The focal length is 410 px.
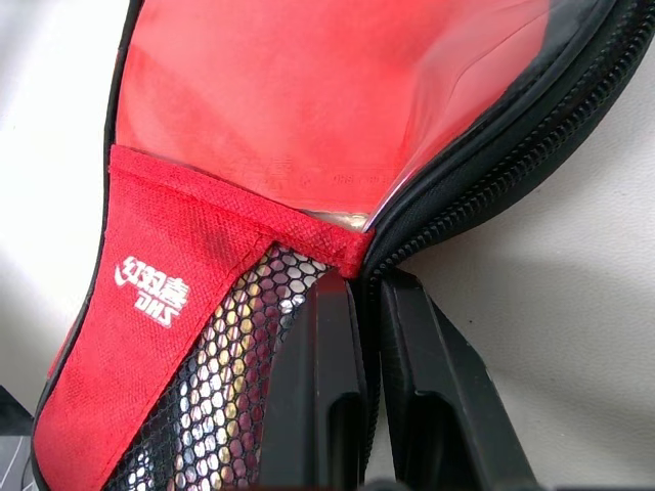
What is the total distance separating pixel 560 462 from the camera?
9.3 cm

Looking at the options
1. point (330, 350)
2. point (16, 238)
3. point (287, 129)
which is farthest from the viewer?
point (16, 238)

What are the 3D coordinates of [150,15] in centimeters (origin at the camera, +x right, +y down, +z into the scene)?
(-6.8, -9.1, 15.7)

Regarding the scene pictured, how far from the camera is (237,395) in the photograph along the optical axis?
0.102 metres

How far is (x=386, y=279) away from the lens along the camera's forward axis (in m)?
0.081

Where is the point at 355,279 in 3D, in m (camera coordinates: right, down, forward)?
(0.007, 0.007, 0.086)

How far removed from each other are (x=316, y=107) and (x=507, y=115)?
0.058 meters

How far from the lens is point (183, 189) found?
0.124 meters

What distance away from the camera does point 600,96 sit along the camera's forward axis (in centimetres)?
7.1

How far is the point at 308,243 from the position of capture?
0.317 ft

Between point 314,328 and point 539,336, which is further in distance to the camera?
point 539,336

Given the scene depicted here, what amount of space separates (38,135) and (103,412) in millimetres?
178

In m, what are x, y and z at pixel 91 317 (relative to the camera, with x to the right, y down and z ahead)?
(-0.083, 0.025, 0.143)

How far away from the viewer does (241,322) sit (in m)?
0.104

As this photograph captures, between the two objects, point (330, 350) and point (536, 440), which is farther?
point (536, 440)

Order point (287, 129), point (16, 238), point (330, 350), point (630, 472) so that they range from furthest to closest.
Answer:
point (16, 238), point (287, 129), point (630, 472), point (330, 350)

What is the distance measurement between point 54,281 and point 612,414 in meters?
0.226

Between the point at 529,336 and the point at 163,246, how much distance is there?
4.10 inches

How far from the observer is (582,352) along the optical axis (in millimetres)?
93

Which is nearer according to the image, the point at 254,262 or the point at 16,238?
the point at 254,262

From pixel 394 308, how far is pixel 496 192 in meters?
0.029

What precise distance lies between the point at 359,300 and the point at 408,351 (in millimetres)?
22

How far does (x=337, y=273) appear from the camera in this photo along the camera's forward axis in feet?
0.289
